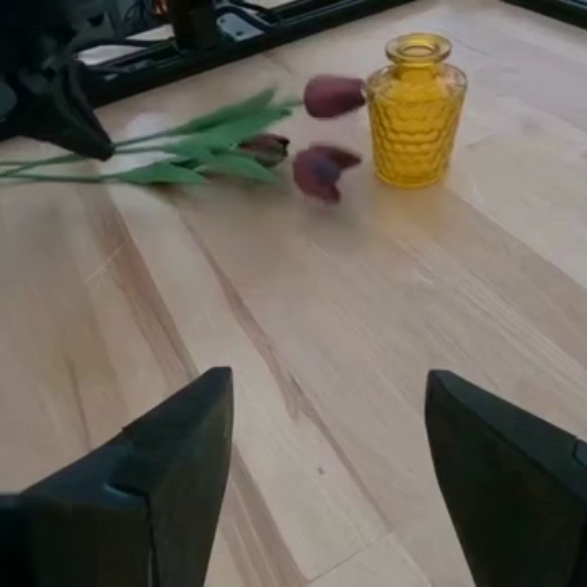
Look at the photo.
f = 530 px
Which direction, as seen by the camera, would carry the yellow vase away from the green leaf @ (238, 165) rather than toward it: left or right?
right
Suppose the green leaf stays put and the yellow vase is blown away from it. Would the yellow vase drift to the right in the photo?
yes
